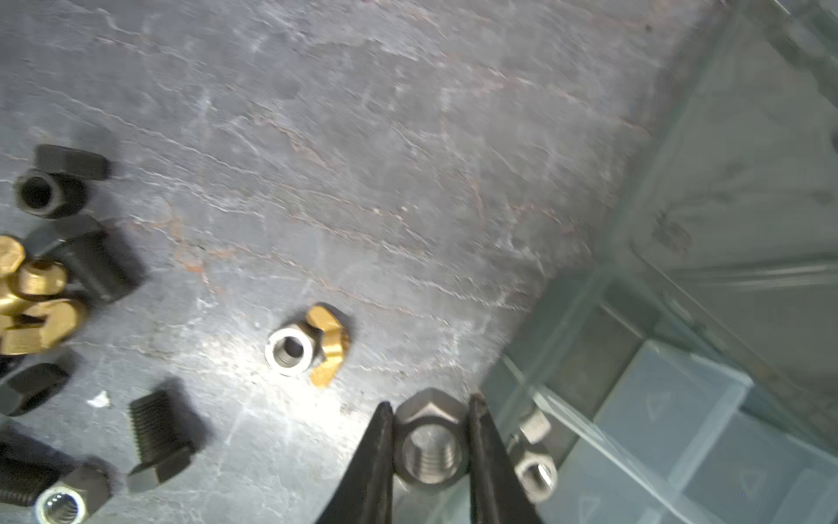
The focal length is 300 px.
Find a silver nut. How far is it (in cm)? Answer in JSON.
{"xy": [437, 428], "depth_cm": 9.6}
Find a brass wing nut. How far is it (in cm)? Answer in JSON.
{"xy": [321, 319], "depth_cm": 16.5}
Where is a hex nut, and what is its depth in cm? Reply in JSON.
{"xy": [530, 459], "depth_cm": 15.7}
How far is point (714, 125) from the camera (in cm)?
18.4
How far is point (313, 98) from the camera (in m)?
0.16
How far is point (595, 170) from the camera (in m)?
0.18
